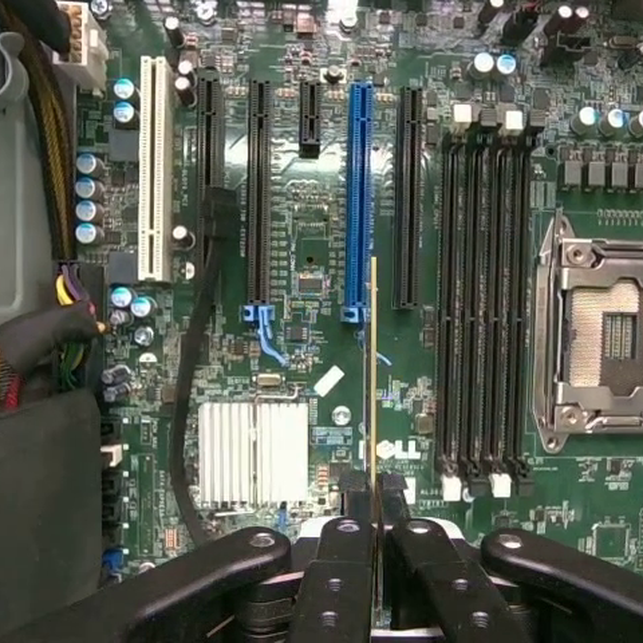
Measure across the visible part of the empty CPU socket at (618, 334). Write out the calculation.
True size ≈ 8.3 cm
Endpoints: (617, 432), (619, 241)
Size in pixels = √((619 - 617)² + (432 - 241)²) = 191 px
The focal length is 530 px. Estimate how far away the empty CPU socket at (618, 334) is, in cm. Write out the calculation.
Depth = focal length × true size / size in pixels = 530 × 8.3 / 191 = 23.0 cm
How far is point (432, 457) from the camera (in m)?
0.227
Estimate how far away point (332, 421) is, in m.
0.223
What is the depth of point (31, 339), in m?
0.150
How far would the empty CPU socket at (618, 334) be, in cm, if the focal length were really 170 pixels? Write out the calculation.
Depth = focal length × true size / size in pixels = 170 × 8.3 / 191 = 7.4 cm
